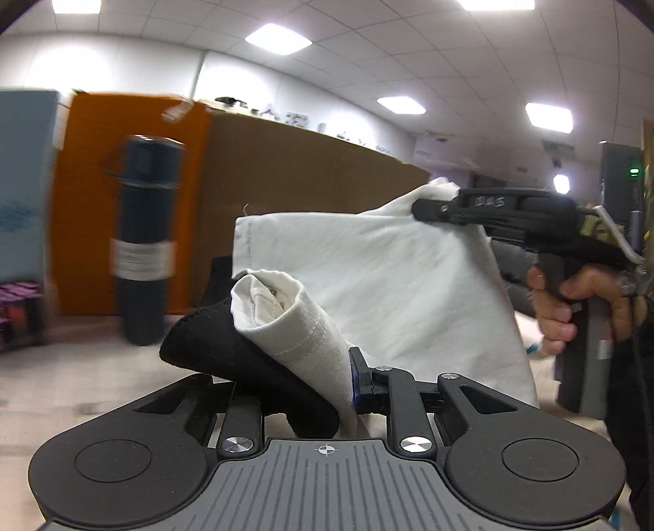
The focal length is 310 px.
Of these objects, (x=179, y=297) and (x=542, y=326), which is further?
(x=179, y=297)

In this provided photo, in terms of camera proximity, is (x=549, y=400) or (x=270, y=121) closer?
(x=549, y=400)

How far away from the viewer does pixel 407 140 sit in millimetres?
5534

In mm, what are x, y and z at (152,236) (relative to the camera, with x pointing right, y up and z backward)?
(-177, 45, -270)

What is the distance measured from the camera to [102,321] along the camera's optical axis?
303 mm

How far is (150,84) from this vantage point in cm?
262.5

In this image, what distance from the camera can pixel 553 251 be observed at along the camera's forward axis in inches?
6.46

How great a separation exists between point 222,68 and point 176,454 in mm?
4347

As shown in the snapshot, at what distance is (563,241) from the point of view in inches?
5.97

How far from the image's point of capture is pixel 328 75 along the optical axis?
352.1 cm

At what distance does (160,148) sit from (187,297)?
214mm

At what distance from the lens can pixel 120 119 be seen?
0.259 metres

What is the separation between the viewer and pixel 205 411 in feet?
0.256

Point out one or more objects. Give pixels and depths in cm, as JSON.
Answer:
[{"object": "orange box", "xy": [85, 204], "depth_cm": 27.1}, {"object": "dark blue cylindrical flask", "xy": [145, 244], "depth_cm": 26.6}, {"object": "pale table", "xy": [82, 387], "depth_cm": 19.0}]

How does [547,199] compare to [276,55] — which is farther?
[276,55]

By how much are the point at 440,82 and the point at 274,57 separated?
6.926 ft

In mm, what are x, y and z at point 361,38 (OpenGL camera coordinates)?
(341, 2448, -2346)

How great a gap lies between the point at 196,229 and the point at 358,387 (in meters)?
0.347
